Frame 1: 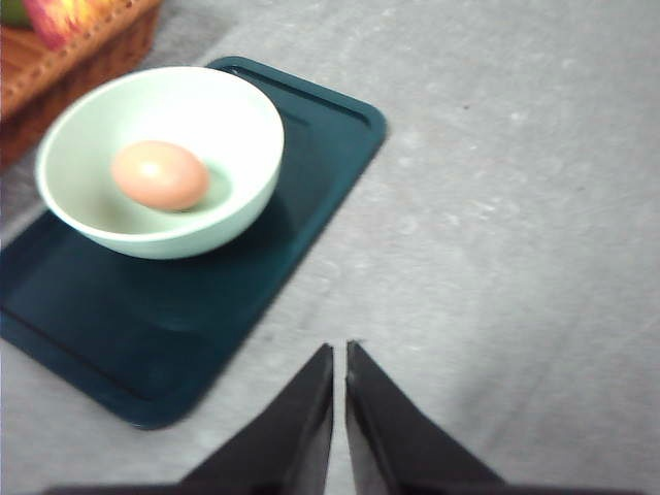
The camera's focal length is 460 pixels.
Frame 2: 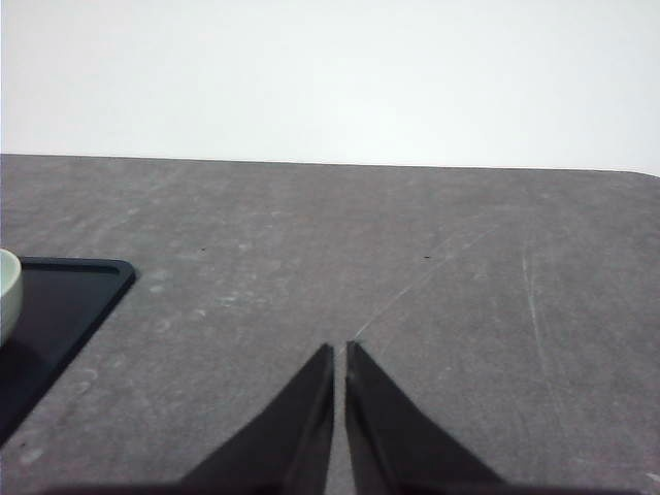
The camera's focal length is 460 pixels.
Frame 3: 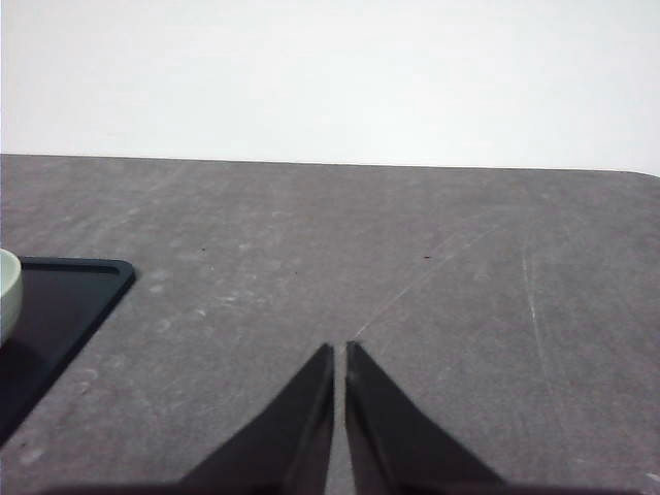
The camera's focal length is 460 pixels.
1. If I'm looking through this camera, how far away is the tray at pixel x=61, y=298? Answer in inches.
around 15.1 inches
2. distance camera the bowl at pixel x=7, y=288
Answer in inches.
around 11.5 inches
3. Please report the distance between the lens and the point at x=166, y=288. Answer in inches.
around 16.1 inches
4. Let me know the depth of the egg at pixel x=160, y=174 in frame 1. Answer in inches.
around 10.7 inches
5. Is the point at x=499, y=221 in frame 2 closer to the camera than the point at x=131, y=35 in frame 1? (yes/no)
no
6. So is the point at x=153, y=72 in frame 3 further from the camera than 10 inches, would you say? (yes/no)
yes
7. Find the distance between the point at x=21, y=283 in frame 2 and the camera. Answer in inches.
around 12.3 inches
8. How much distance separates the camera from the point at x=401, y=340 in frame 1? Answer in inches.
around 10.6 inches
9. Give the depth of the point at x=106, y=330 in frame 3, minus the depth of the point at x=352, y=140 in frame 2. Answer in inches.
-13.9 inches
